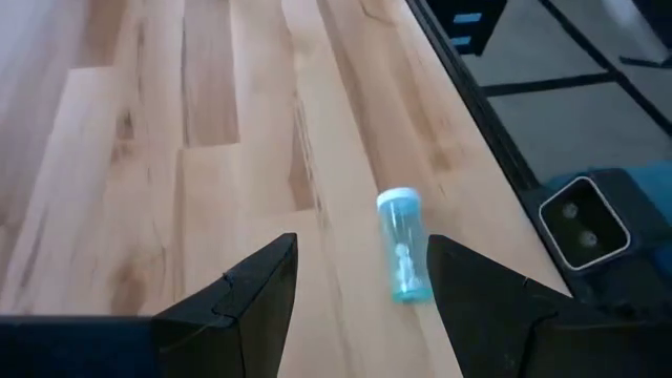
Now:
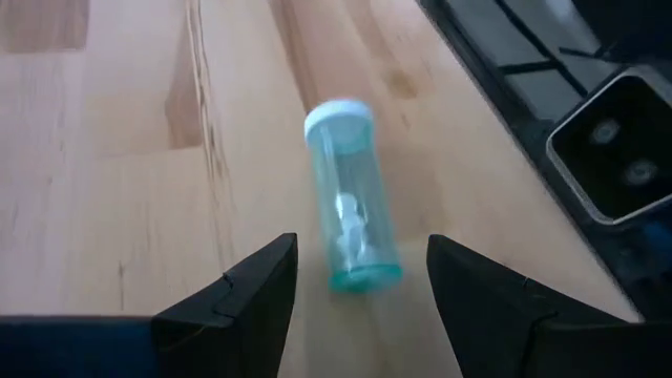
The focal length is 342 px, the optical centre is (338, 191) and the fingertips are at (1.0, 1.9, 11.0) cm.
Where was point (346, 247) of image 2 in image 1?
[402, 276]
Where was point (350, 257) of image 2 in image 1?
[404, 283]
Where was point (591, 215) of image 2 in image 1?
[563, 263]
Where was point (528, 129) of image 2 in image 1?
[529, 196]
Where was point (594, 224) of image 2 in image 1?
[566, 269]
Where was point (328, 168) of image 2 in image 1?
[392, 229]
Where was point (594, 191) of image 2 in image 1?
[565, 247]
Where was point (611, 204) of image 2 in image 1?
[575, 256]
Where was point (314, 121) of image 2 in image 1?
[383, 200]
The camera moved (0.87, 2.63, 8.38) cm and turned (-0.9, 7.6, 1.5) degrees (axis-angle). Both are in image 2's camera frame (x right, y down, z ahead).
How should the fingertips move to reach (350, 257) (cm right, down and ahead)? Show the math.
In image 1: (404, 283)
Lens distortion: small
Corrected for the turn = (404, 283) rotated by (0.9, -7.6, -1.5) degrees = (360, 275)
Disparity in y = 275 − 257 = 18 px
Pixels from centre = 275 − 191 = 84 px
Depth = (focal length × move down − pixels from centre × move ahead) ÷ disparity = (342 × 2.63 − 84 × 8.38) ÷ 18 = (899.46 − 703.92) ÷ 18 = 195.54 ÷ 18 = 10.9 cm
Right of the camera = (x − centre x) × depth ÷ focal length = (350 − 338) × 10.9 ÷ 342 = 0.4 cm
Down from the camera = (y − centre y) × depth ÷ focal length = (257 − 191) × 10.9 ÷ 342 = 2.1 cm
From the fingertips = (right, down, depth) − fingertips = (0.4, 2.1, 10.9) − (1.0, 1.9, 11.0) = (-0.6, 0.2, -0.1) cm
Between the fingers? yes
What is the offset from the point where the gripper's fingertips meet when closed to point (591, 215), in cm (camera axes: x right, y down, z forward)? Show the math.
In image 1: (563, 263)
Lens distortion: small
Corrected for the turn = (563, 263) rotated by (0.9, -7.6, -1.5) degrees = (504, 247)
Disparity in x = 504 − 591 = -87 px
Pixels from centre = 504 − 338 = 166 px
Depth = (focal length × move right − pixels from centre × move ahead) ÷ disparity = (342 × 0.87 − 166 × 8.38) ÷ (-87) = (297.54 − 1391.08) ÷ (-87) = -1093.54 ÷ (-87) = 12.6 cm
Right of the camera ≈ 9.5 cm
Down from the camera ≈ 0.9 cm
From the fingertips = (right, down, depth) − fingertips = (9.5, 0.9, 12.6) − (1.0, 1.9, 11.0) = (8.5, -1.0, 1.6) cm
Between the fingers? no
